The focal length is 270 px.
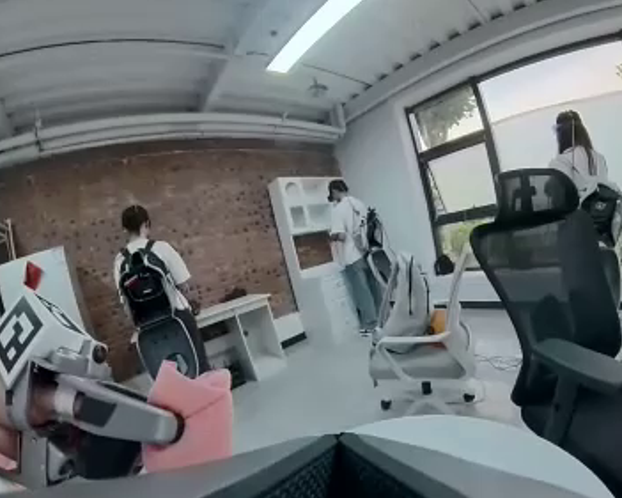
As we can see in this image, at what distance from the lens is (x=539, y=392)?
1.735 ft

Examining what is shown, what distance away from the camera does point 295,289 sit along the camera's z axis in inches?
131.64

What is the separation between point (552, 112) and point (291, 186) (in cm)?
307.7

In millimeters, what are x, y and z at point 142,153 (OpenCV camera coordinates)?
(-1783, -1061, 2653)

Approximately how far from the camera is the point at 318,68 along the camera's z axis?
2.84 m

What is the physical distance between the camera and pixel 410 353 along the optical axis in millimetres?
1115

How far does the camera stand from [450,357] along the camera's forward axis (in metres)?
0.96

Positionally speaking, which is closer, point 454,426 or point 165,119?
point 454,426

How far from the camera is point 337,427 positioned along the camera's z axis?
143.0 cm

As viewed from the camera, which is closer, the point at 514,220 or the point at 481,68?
the point at 514,220

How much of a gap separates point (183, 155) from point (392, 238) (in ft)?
9.41

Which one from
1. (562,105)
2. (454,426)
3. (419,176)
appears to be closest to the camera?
(454,426)

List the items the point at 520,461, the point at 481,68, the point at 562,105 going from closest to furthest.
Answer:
1. the point at 520,461
2. the point at 562,105
3. the point at 481,68

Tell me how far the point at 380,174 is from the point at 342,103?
1.18 metres

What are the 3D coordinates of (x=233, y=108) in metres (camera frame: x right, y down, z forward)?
(-0.940, -1.685, 3.106)

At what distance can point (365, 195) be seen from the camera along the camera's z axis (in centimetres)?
398.3

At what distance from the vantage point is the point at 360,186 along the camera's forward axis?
402.7cm

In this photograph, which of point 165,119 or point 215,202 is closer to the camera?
point 165,119

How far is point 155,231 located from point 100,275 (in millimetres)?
686

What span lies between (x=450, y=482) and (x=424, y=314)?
1.16 m

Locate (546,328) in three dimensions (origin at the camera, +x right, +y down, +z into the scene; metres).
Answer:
(0.699, 0.209, 0.589)

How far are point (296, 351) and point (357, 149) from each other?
2982 millimetres

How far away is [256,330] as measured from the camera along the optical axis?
105.20 inches
